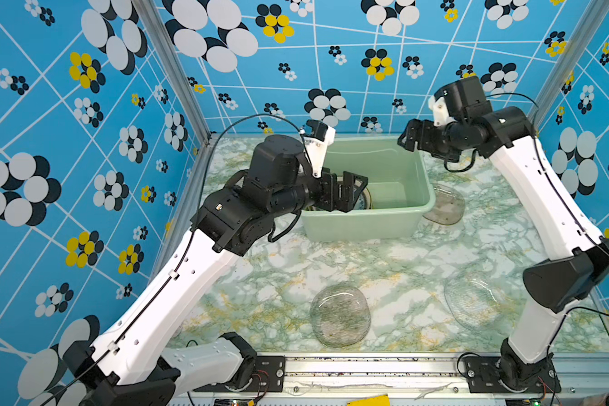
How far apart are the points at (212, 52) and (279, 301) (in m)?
0.74
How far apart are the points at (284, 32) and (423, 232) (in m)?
0.71
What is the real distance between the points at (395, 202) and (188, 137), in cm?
75.1
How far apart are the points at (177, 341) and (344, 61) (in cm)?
88.3
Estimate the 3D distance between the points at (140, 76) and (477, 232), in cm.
103.5
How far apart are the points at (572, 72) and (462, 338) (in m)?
0.83
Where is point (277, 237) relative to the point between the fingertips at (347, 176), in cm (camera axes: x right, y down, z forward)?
-11.5, 9.4, -10.7
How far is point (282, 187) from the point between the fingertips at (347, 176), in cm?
19.5
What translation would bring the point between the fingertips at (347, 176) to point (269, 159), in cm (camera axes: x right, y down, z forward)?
-10.5, -3.0, -21.0
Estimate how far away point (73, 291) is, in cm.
67.6
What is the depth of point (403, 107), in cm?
118.2
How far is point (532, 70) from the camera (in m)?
1.05
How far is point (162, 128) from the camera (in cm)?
100.7
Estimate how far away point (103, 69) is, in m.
0.76
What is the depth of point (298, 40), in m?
0.99
